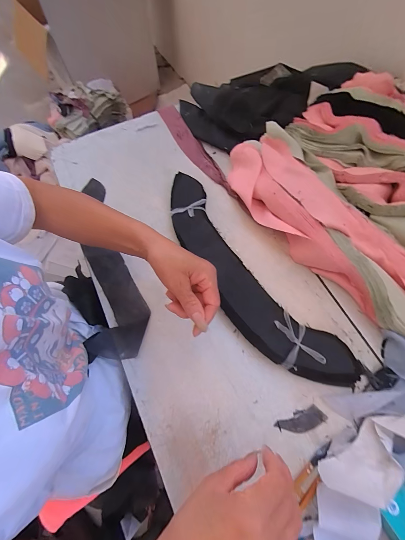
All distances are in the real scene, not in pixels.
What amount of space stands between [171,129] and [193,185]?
0.18 metres

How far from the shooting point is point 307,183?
0.42 meters

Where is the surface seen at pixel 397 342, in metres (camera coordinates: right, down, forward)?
(0.268, 0.100, 0.355)

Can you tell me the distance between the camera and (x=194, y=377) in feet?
1.23

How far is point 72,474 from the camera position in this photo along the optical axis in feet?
1.12

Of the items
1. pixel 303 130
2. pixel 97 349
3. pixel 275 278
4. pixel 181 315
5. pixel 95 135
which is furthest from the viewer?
pixel 95 135

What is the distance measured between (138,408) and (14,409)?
0.614 ft

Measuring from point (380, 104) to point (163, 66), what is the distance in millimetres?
1245

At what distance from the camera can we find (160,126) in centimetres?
56.6

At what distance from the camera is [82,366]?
306 millimetres

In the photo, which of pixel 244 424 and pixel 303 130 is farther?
pixel 303 130

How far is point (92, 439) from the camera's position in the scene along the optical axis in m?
0.35

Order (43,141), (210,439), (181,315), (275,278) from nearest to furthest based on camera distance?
1. (181,315)
2. (210,439)
3. (275,278)
4. (43,141)

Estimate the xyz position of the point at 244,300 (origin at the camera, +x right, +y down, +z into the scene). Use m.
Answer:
(0.064, 0.046, 0.390)

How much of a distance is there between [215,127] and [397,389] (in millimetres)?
536

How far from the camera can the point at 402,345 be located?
0.35 m

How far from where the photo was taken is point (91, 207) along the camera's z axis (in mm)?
334

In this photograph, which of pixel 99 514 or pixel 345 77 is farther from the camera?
pixel 99 514

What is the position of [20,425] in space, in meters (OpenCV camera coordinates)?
(-0.139, 0.119, 0.198)

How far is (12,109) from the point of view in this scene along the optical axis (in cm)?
131.2

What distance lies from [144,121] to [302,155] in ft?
1.15

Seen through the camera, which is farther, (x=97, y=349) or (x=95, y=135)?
(x=95, y=135)

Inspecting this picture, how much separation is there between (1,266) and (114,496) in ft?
2.22
